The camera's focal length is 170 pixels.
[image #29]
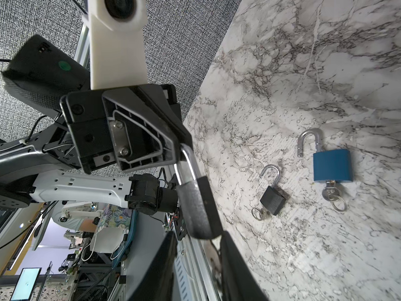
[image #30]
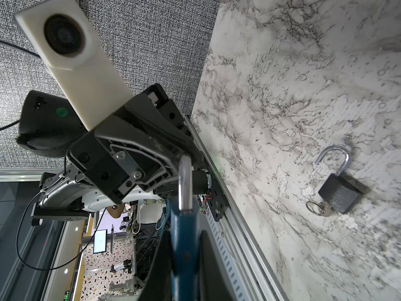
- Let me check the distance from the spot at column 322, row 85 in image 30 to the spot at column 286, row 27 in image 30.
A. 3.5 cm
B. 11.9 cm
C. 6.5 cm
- B.
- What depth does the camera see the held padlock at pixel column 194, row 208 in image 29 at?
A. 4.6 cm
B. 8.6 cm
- B.
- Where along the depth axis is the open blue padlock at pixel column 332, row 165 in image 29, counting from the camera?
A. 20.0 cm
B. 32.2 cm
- A.
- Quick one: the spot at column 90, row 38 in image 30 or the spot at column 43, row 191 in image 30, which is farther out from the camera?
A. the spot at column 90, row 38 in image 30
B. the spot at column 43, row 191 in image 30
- B.
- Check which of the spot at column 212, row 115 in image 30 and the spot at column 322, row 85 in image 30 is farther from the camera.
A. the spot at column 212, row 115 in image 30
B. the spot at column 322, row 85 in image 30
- A.
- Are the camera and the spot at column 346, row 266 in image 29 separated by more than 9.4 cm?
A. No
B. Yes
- B.
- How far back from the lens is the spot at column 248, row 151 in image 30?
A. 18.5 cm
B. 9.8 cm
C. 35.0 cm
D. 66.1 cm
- C.
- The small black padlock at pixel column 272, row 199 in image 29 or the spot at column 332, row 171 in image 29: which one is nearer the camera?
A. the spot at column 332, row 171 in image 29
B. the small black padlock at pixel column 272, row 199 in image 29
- A.
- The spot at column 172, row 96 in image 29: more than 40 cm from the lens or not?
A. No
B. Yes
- A.
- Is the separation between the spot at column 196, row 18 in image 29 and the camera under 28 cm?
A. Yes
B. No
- B.
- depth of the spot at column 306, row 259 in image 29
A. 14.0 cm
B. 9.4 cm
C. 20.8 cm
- C.
